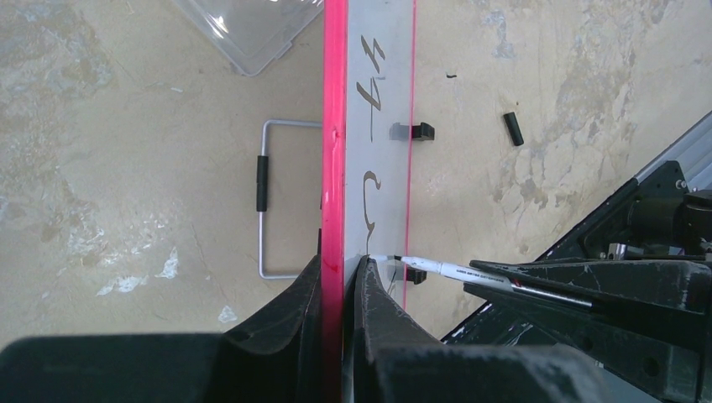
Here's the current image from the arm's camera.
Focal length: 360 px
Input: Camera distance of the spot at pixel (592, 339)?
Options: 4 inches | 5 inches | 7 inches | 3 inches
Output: 7 inches
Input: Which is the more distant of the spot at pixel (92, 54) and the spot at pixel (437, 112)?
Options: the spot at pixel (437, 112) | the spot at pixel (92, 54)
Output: the spot at pixel (437, 112)
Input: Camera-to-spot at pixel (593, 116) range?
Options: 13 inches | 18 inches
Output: 18 inches
